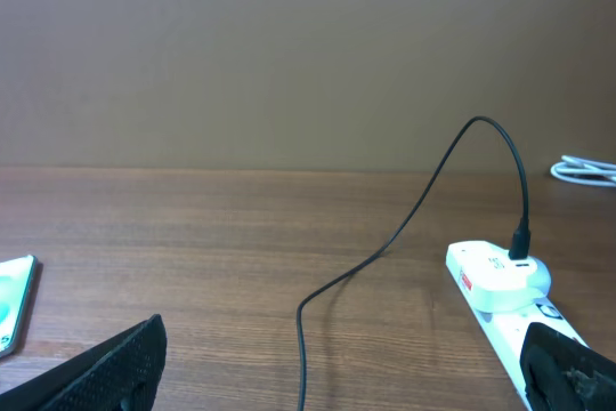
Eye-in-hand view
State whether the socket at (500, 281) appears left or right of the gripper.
Horizontally, the socket at (500, 281) is offset from the gripper to the right.

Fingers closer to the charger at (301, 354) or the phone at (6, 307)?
Checking the phone at (6, 307) against the charger at (301, 354), the one nearer my gripper is the charger.

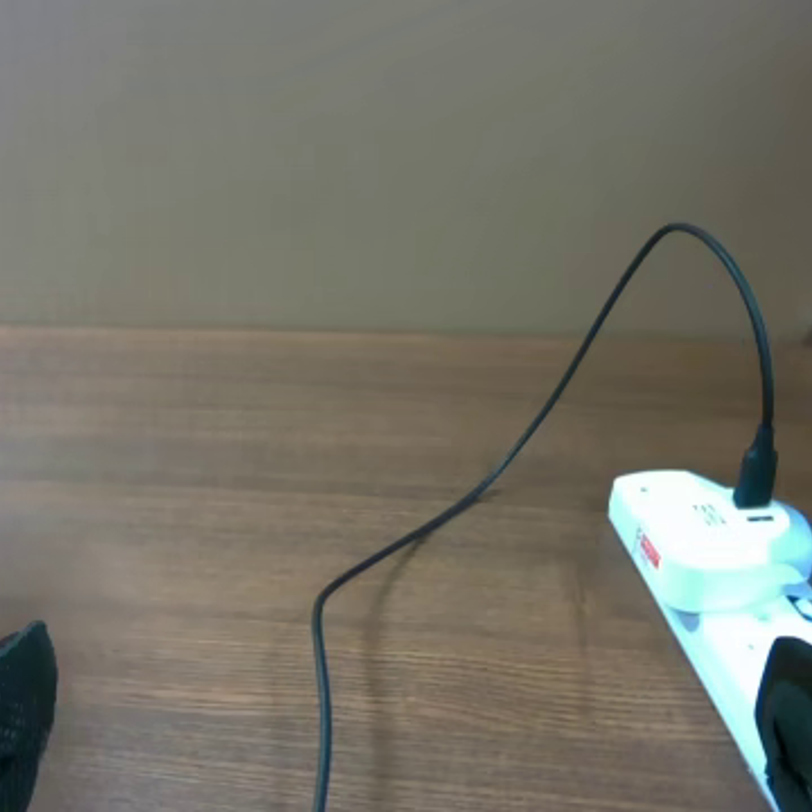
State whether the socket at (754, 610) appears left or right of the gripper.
Horizontally, the socket at (754, 610) is offset from the gripper to the right.

